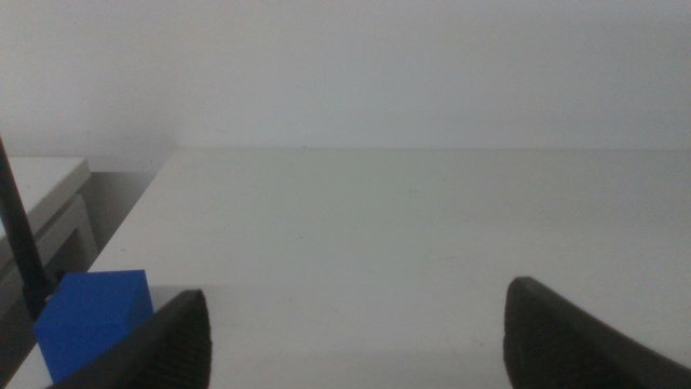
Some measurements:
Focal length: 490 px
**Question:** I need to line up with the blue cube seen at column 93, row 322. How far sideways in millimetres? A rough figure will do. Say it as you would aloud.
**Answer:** Left by one hundred fifty-three millimetres

